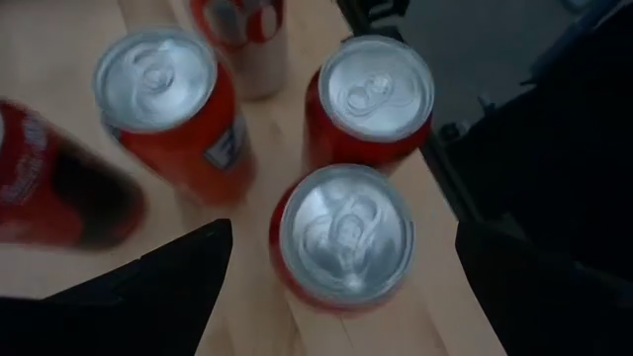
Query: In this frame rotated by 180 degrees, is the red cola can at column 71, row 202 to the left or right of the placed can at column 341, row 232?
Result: Right.
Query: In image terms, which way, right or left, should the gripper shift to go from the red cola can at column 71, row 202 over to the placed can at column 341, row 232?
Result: Right.
